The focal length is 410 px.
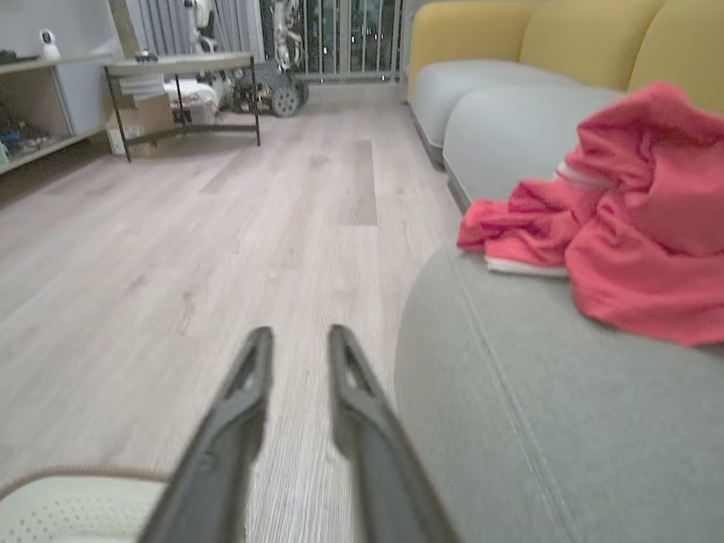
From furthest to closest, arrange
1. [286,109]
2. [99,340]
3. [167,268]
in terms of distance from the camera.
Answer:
[286,109], [167,268], [99,340]

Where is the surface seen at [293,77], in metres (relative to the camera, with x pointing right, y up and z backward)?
(-0.536, 1.515, -3.200)

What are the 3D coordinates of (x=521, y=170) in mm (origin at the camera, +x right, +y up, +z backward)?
(331, 213, -936)

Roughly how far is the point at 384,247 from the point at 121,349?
76.5 centimetres

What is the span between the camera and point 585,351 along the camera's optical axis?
337 millimetres

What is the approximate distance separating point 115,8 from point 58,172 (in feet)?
3.975

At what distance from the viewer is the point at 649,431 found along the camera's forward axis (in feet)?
0.908

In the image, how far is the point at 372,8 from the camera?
11.514 ft

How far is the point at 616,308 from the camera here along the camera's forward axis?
1.124 feet

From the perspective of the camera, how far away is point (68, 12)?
2.263 meters

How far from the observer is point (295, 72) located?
11.183 feet

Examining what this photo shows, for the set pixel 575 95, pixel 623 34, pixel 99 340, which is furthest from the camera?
pixel 623 34

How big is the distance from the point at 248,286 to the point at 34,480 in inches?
26.82

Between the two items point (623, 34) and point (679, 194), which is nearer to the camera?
point (679, 194)

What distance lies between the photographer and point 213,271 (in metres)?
1.125

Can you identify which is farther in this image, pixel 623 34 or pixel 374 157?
pixel 374 157

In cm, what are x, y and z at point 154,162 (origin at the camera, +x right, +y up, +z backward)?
(-110.7, 58.8, -209.0)

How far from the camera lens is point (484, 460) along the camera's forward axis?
0.992 ft

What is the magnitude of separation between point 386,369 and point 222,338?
14.09 inches

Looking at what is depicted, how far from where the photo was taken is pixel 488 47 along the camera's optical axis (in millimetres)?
2667

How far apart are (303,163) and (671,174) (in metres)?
1.833

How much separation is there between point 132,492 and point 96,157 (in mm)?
2315

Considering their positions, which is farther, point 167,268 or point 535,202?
point 167,268
